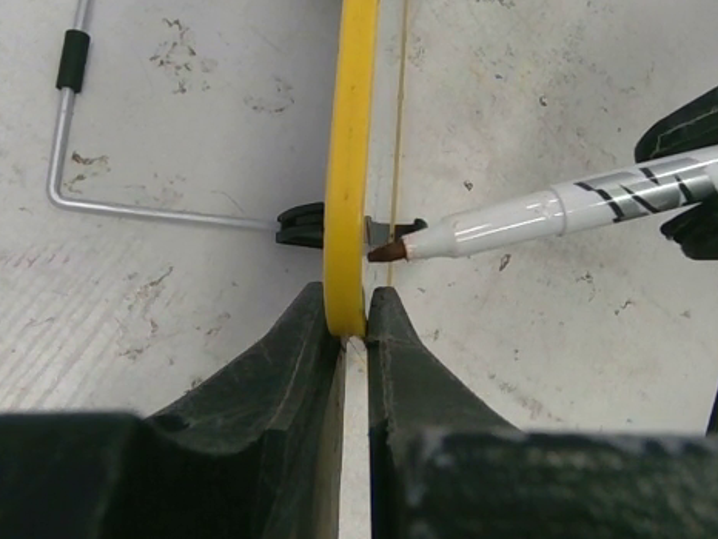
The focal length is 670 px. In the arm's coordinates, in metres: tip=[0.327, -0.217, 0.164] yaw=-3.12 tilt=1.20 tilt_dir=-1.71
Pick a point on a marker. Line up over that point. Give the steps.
Marker: at (595, 200)
Where the gripper would land: (354, 299)
Offset right in the image ≈ 0.029 m
Offset up in the image ≈ 0.012 m
Image right, in the arm's axes = (cos(yaw), sin(yaw)) = (cos(-3.12), sin(-3.12)) = (-1.000, -0.022)
Image up, in the arm's axes = (-sin(yaw), cos(yaw)) = (0.022, -1.000)
Move = offset right × image right + offset up × image up = 0.029 × (-1.000, -0.022) + 0.012 × (0.022, -1.000) = (-0.029, -0.013) m
New position = tip + move = (0.327, -0.217) + (-0.029, -0.013) = (0.298, -0.230) m
Length of the move = √((-0.029)² + (-0.013)²) = 0.032 m
Lined up before the move (within 0.02 m)? 0.032 ≥ 0.02, so no
